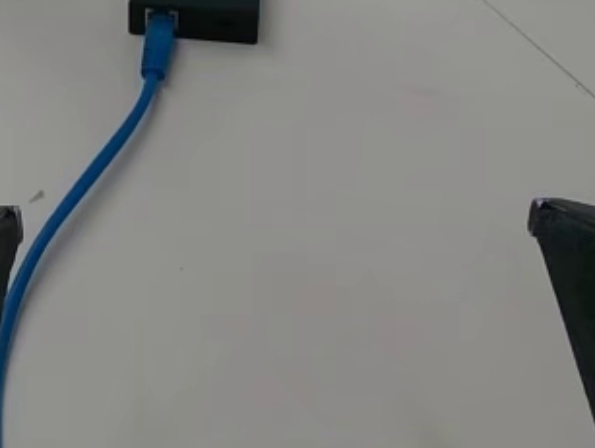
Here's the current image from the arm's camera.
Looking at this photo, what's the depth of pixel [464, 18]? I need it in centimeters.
35.0 cm
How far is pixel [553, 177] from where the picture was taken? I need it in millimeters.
303 mm
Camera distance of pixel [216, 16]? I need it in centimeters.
30.5 cm
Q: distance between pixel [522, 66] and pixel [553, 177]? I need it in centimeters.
6.2 cm
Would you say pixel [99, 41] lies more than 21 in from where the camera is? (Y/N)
N
